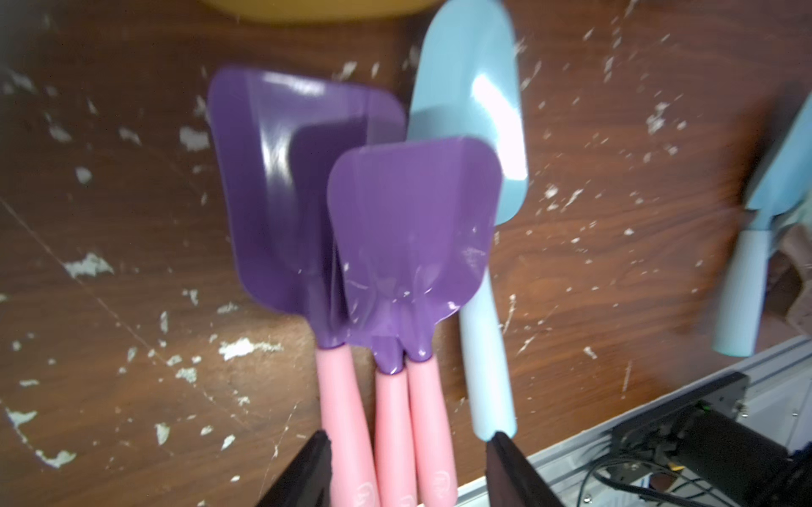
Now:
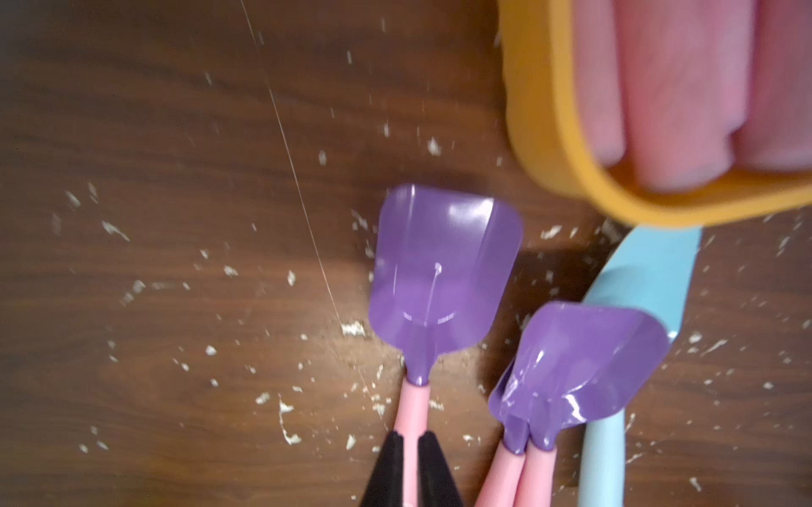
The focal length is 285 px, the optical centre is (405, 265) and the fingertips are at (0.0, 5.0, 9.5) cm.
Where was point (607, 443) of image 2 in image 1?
[480, 328]
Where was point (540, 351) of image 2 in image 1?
[361, 230]
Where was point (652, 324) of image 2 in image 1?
[477, 147]
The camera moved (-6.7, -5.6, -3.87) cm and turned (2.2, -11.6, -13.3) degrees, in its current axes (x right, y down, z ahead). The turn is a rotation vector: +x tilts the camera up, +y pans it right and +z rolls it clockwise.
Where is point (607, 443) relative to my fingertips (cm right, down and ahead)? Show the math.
Match in image 1: (480, 328)
Lens distortion: small
Without the rotation = (480, 328) rotated by (-2.2, 11.6, 13.3) degrees = (527, 369)
Parallax in x = 527 - 607 = -80 px
Pixels from centre = 527 - 405 = 122 px
Depth = (focal length * move right - pixels from centre * move ahead) / parallax = (285 * (-6.7) - 122 * (-3.87)) / (-80) = (-1909.5 - (-472.14)) / (-80) = -1437.36 / (-80) = 18.0 cm
Right of the camera: about 12.8 cm
Down from the camera: about 10.5 cm
Offset = (right, down, depth) - fingertips = (12.8, 10.5, 18.0) - (0.0, 5.0, 9.5) = (12.8, 5.5, 8.5) cm
Between the fingers? no
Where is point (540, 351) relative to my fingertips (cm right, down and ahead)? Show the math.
Match in image 1: (361, 230)
Lens distortion: small
Without the rotation = (361, 230) rotated by (-2.2, 11.6, 13.3) degrees = (426, 239)
Parallax in x = 426 - 540 = -114 px
Pixels from centre = 426 - 405 = 21 px
Depth = (focal length * move right - pixels from centre * move ahead) / parallax = (285 * (-6.7) - 21 * (-3.87)) / (-114) = (-1909.5 - (-81.27)) / (-114) = -1828.23 / (-114) = 16.0 cm
Right of the camera: about 7.6 cm
Down from the camera: about 4.5 cm
Offset = (right, down, depth) - fingertips = (7.6, 4.5, 16.0) - (0.0, 5.0, 9.5) = (7.6, -0.5, 6.5) cm
Between the fingers? no
